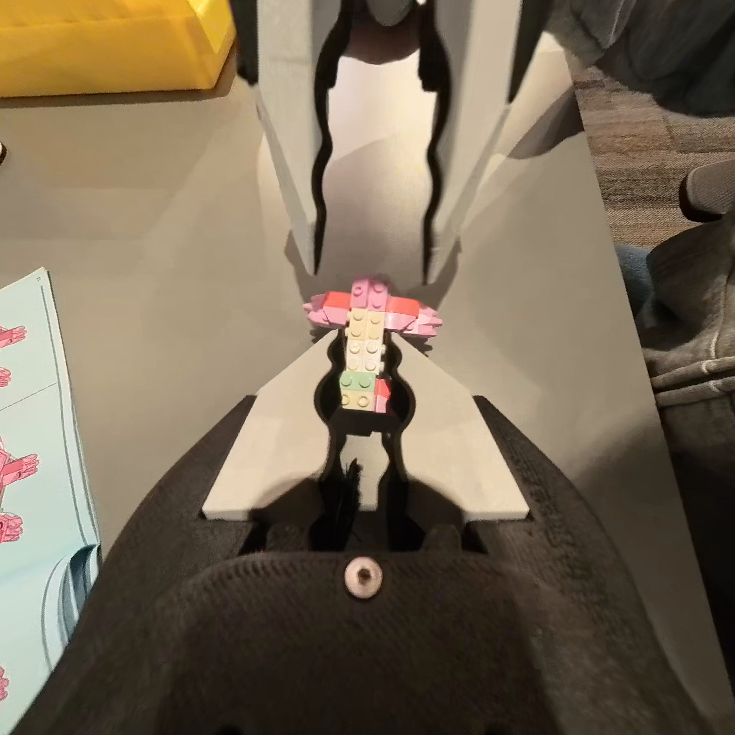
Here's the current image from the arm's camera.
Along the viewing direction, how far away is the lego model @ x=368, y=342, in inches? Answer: Its depth is about 5.5 inches.
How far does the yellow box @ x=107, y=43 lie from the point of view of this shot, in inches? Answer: Close to 10.1 inches.
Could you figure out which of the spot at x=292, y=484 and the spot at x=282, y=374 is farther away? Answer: The more distant is the spot at x=282, y=374.
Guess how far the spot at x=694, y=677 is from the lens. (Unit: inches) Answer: It's roughly 4.7 inches from the lens.
